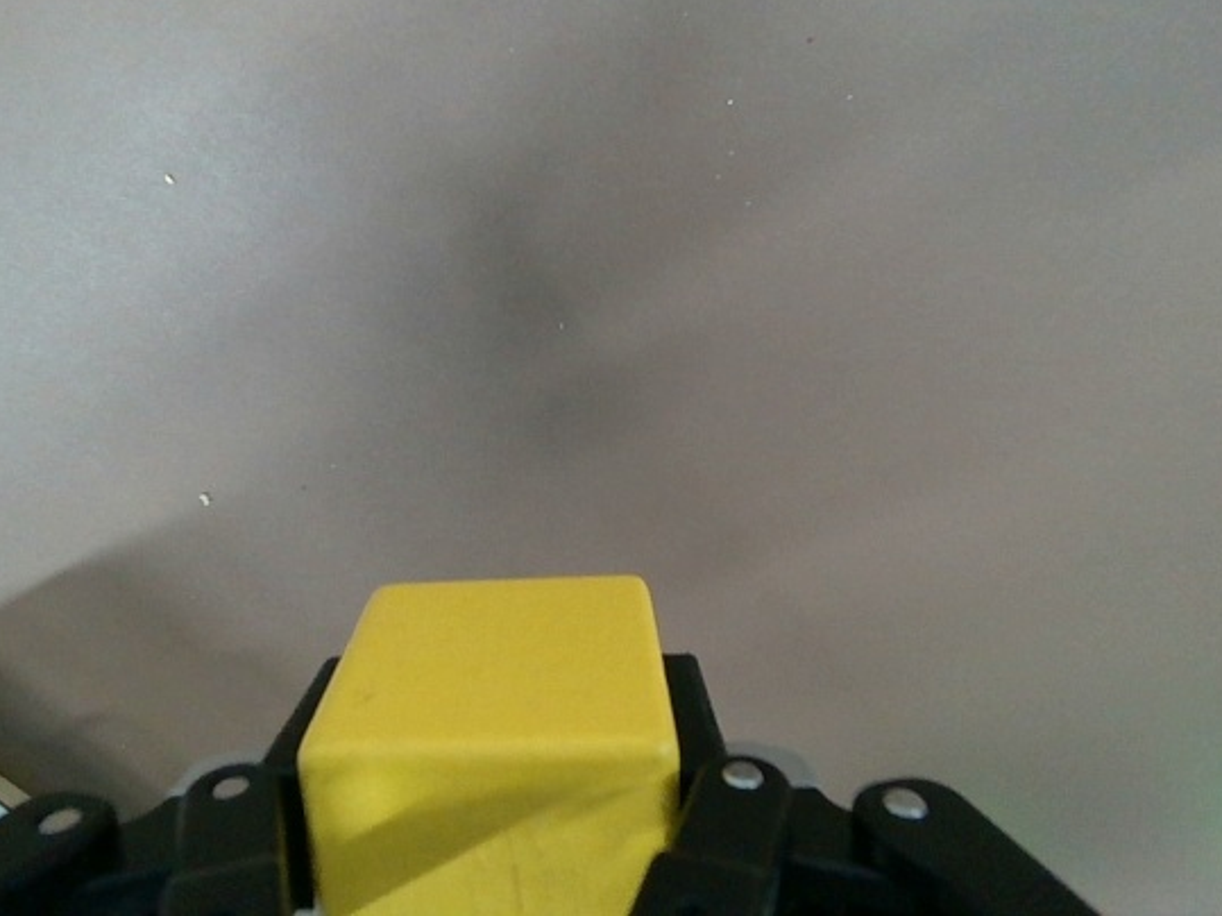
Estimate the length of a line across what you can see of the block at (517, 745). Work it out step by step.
Real size ≈ 5.2 cm
Opposite edges: (302, 745), (676, 745)
Size in the image = 676 - 302 = 374 px
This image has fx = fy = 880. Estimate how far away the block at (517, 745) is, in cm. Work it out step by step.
Depth = focal length × real size / size in the image = 880 × 5.2 / 374 = 12.2 cm
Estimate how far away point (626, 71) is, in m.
0.278
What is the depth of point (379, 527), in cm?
39.9
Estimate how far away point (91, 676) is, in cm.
49.4
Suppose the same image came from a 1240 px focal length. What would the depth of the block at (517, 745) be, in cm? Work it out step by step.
Depth = focal length × real size / size in the image = 1240 × 5.2 / 374 = 17.2 cm
